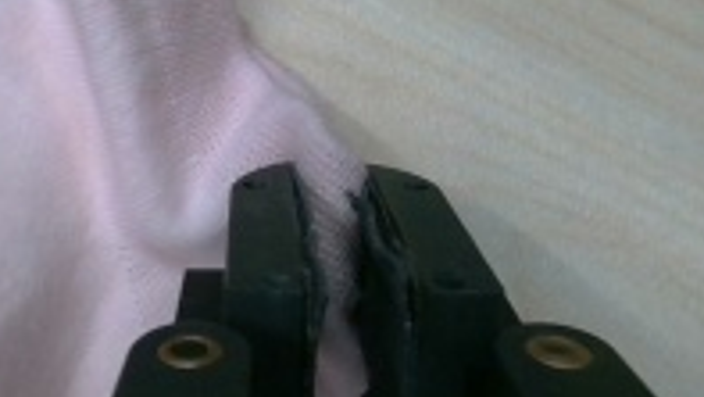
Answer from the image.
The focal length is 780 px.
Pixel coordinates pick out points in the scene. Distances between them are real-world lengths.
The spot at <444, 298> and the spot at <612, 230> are 53 mm apart.
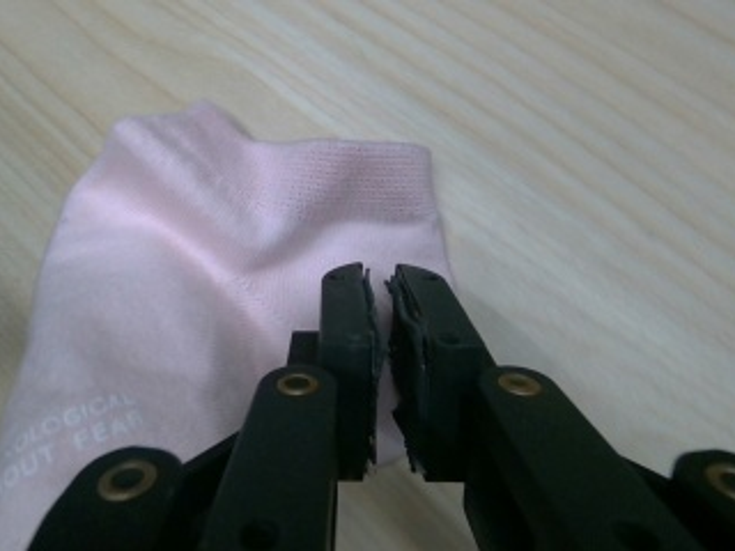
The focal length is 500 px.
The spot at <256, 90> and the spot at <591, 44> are 90 mm apart.
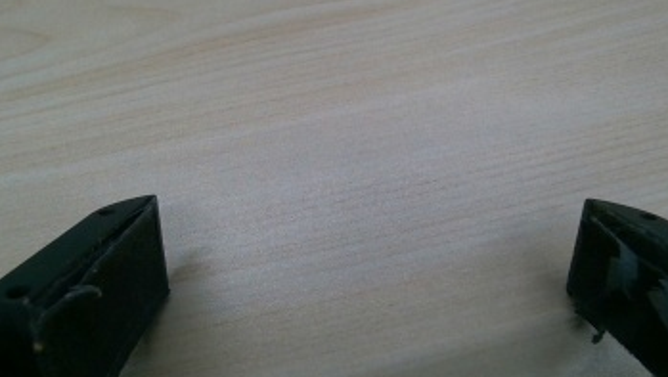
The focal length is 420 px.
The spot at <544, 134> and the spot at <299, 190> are 71 mm apart.
